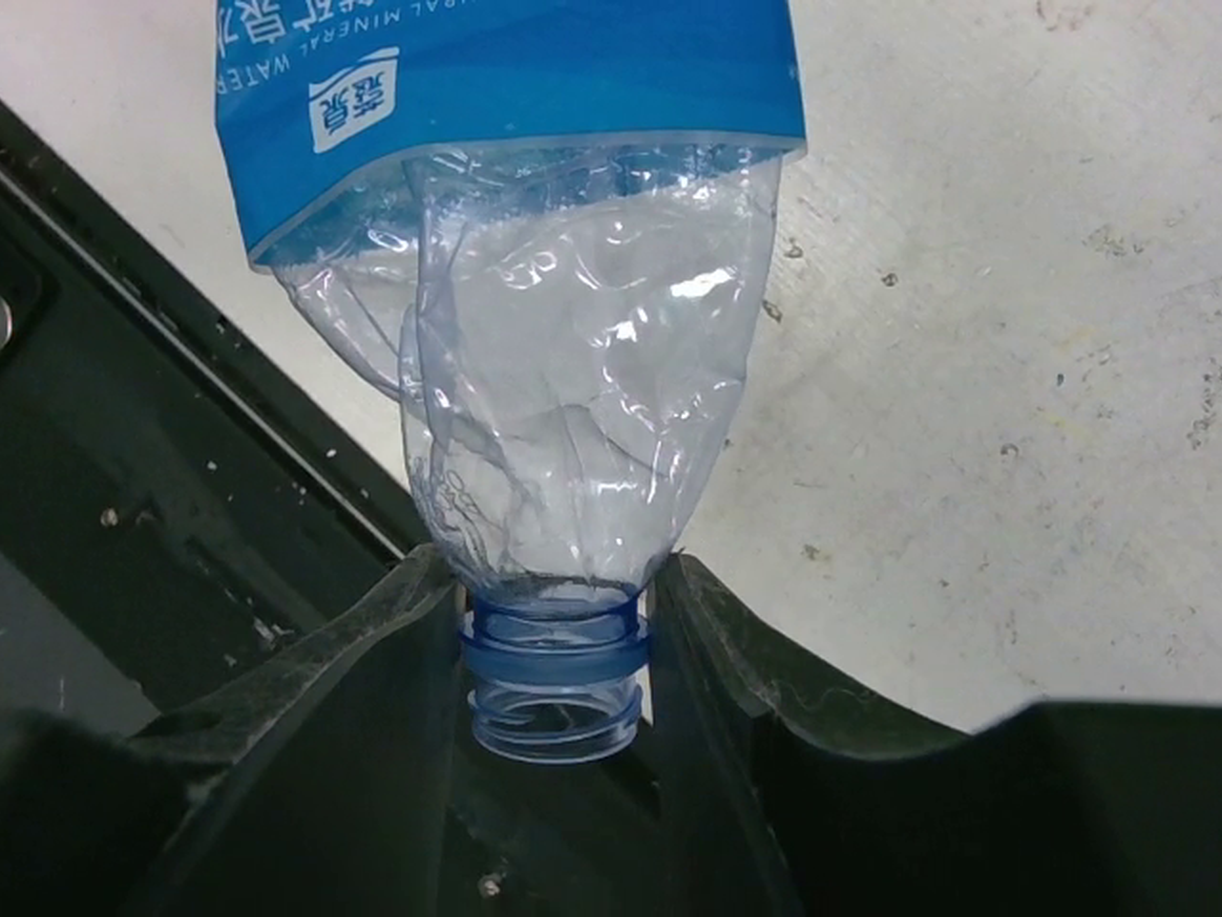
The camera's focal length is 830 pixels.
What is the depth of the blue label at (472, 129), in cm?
12.2
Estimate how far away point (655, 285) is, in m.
0.12
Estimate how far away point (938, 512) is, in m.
0.32
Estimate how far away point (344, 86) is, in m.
0.11
